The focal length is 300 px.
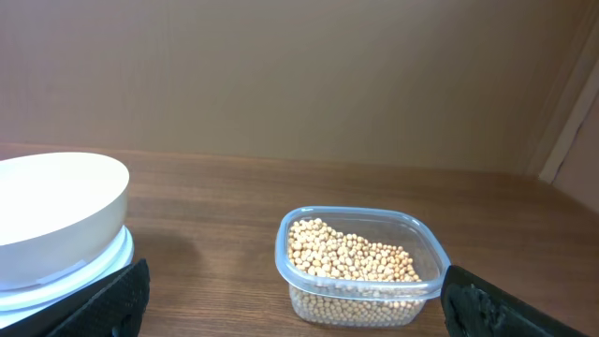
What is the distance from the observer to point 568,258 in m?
0.41

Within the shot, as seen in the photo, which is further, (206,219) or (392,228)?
(206,219)

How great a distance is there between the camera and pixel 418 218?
0.47 m

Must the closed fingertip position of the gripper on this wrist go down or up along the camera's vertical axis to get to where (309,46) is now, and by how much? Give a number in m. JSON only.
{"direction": "up", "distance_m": 0.253}

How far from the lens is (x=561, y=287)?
35.8cm

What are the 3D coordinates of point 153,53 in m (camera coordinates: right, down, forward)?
(-0.259, -0.206, 0.545)

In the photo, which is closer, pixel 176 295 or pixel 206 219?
pixel 176 295

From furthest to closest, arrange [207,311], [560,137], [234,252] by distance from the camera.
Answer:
[560,137]
[234,252]
[207,311]

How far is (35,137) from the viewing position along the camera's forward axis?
2.001ft

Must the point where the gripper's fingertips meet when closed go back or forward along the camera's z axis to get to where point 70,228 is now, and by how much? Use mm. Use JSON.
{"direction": "forward", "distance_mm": 141}

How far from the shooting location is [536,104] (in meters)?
0.60

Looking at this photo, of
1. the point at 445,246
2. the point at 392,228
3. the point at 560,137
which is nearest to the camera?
the point at 392,228

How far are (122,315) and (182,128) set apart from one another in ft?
1.87

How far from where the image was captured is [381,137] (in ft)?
2.04

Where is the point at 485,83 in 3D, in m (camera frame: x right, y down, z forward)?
(0.363, -0.162, 0.578)

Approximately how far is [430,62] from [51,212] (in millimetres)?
622

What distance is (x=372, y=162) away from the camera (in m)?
0.65

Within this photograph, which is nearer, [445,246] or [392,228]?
[392,228]

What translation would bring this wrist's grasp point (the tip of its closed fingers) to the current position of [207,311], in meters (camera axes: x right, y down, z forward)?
(-0.087, 0.105, 0.200)

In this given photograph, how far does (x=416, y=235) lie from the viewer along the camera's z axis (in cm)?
32.6

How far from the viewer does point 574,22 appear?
1.758 feet

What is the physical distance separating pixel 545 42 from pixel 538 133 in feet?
0.59

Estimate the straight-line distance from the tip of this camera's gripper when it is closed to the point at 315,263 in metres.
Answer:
0.18

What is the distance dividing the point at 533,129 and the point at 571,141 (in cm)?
6.9

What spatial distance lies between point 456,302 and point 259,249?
0.31m

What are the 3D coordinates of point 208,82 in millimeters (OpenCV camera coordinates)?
(-166, -160, 569)

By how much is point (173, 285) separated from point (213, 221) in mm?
118
